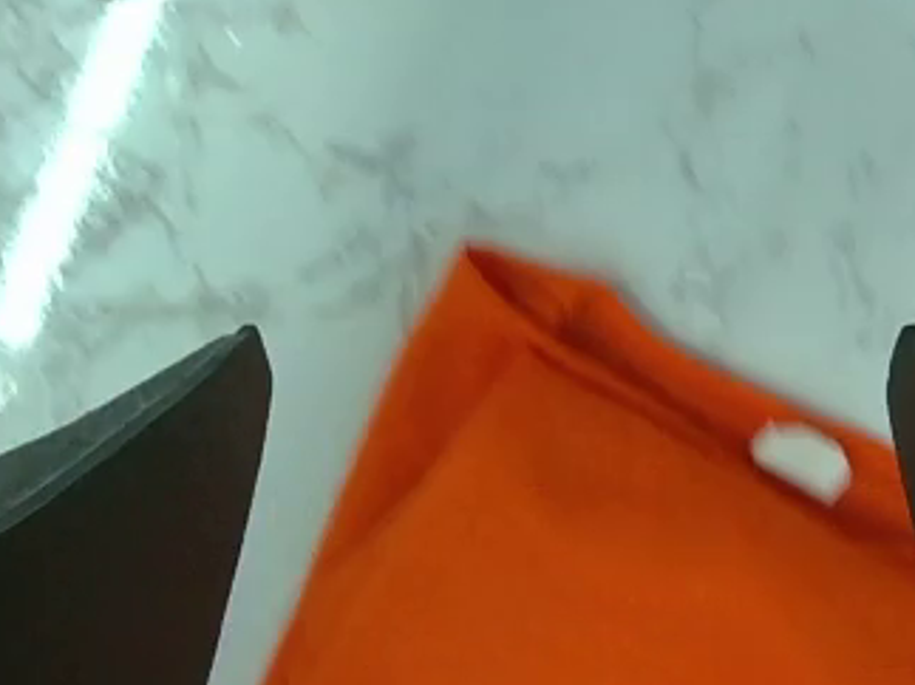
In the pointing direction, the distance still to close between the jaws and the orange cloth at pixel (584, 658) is 2.2 cm.
